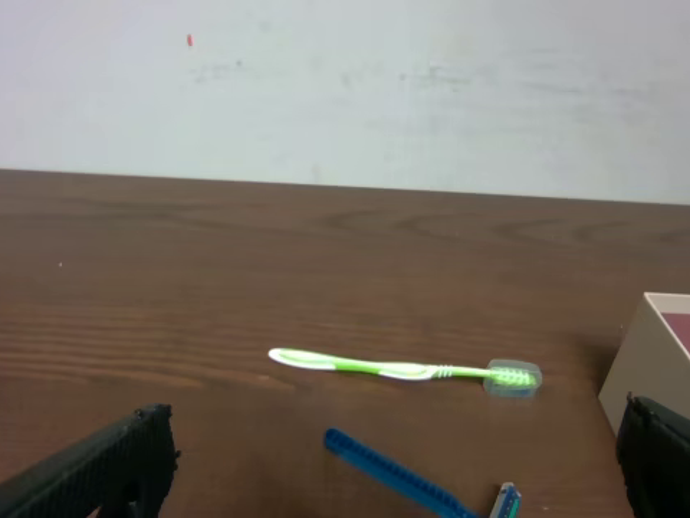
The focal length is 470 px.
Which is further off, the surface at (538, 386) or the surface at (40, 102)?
The surface at (40, 102).
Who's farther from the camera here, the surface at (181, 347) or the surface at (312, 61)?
The surface at (312, 61).
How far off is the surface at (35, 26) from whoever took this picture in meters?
0.541 m.
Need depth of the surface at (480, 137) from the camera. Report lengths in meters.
0.572 m.
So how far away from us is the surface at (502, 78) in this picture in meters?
0.533 m.
